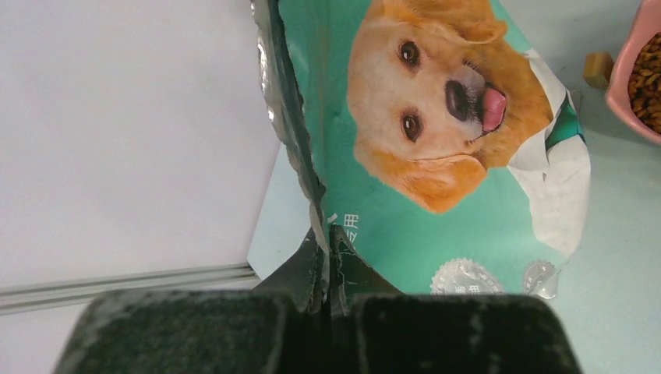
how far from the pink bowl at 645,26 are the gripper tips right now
311 millimeters.
